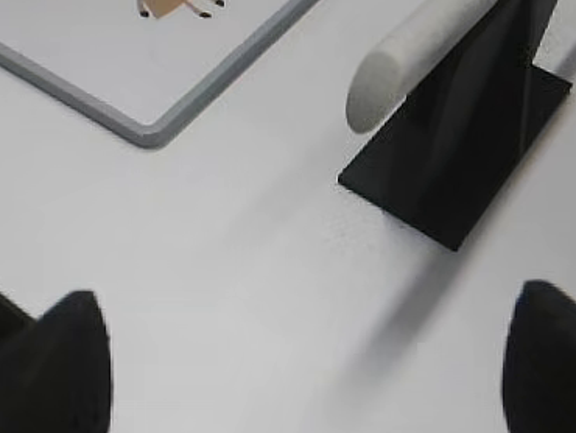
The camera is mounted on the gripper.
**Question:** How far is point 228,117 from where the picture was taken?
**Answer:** 456 mm

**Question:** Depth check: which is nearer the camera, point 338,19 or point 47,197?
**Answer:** point 47,197

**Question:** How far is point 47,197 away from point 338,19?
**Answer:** 225 mm

